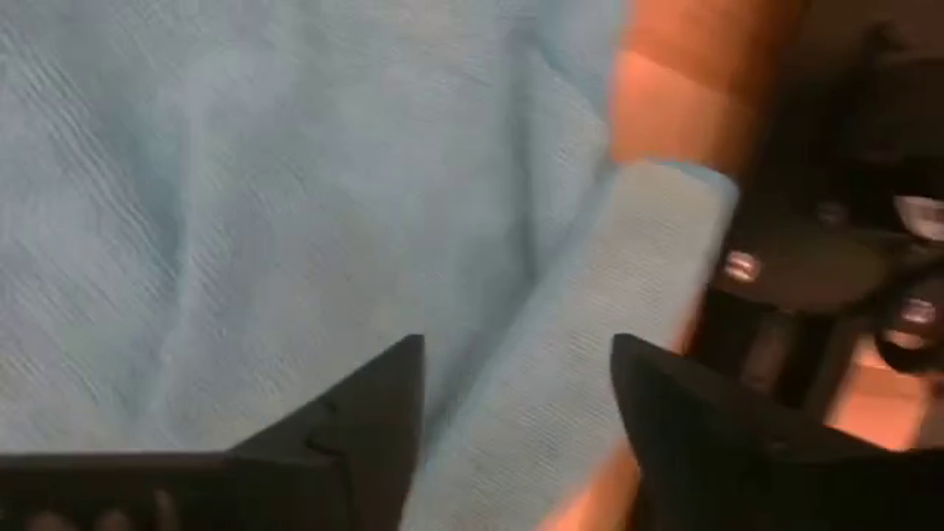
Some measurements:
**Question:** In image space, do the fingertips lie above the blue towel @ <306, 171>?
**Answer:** No.

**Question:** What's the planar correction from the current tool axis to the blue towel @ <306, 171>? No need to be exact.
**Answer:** Left 5 centimeters, up 4 centimeters.

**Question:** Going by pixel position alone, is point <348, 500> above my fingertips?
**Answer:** No.

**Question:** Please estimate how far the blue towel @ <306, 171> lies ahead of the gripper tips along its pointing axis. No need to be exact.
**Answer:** 3 centimeters.

